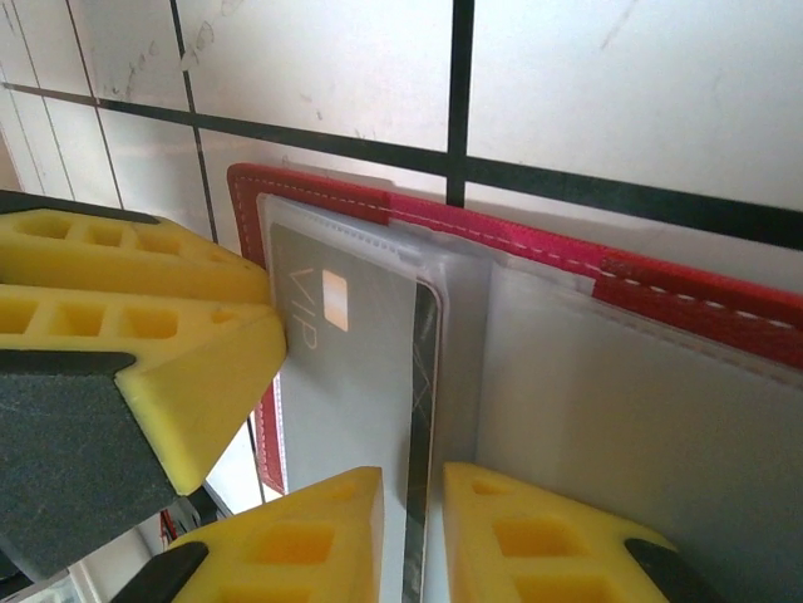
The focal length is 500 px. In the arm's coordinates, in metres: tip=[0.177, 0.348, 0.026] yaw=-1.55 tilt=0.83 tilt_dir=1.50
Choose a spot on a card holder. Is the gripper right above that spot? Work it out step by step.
Card holder: at (528, 239)
Spot straight below the gripper: (412, 489)
Error right in the picture: about 0.014 m
Error up in the picture: about 0.049 m
Picture right, in the arm's axes = (cos(yaw), sin(yaw)) = (cos(-1.55), sin(-1.55)) = (0.021, -1.000)
Picture up, in the arm's axes = (-sin(yaw), cos(yaw)) = (1.000, 0.021)
Move = error right * picture right + error up * picture up = 0.014 * (0.021, -1.000) + 0.049 * (1.000, 0.021) = (0.049, -0.013) m
Goal = tip + move = (0.177, 0.348) + (0.049, -0.013) = (0.226, 0.335) m
Distance to move = sqrt(0.049^2 + (-0.013)^2) = 0.051 m
Lined up (within 0.02 m)? 0.051 >= 0.02, so no
